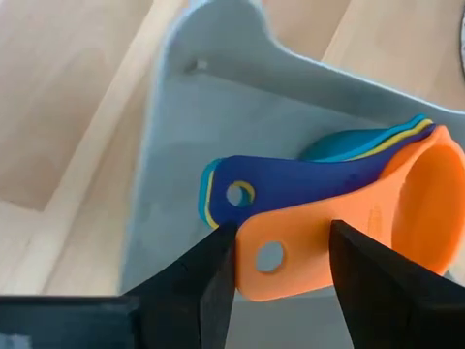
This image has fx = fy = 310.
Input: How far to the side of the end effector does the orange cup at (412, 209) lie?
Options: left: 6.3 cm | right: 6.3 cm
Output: right: 6.3 cm
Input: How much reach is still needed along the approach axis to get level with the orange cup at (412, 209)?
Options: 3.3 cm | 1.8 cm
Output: 3.3 cm
